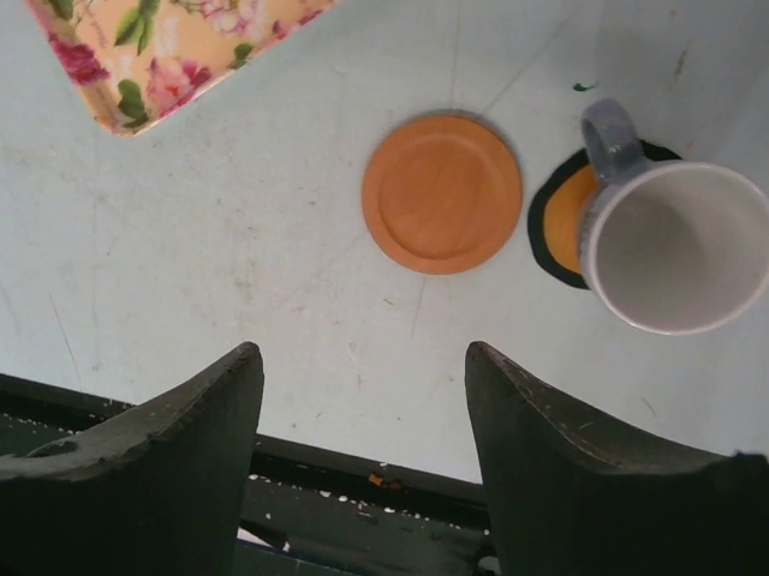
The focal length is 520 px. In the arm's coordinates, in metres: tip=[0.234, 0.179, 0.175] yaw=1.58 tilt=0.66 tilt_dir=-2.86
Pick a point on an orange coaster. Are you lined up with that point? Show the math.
Orange coaster: pixel (442, 183)
Where the gripper would land if it went straight down: (421, 251)
Offset right in the image ≈ 0.011 m
Offset up in the image ≈ 0.040 m
Image right, in the arm's axes = (cos(yaw), sin(yaw)) = (cos(1.58), sin(1.58)) = (-0.009, 1.000)
Image up, in the arm's axes = (-sin(yaw), cos(yaw)) = (-1.000, -0.009)
Move = offset right × image right + offset up × image up = 0.011 × (-0.009, 1.000) + 0.040 × (-1.000, -0.009) = (-0.040, 0.011) m
Goal = tip + move = (0.234, 0.179) + (-0.040, 0.011) = (0.194, 0.190) m
Length of the move = √((-0.040)² + 0.011²) = 0.041 m
Lined up (within 0.02 m)? 0.041 ≥ 0.02, so no
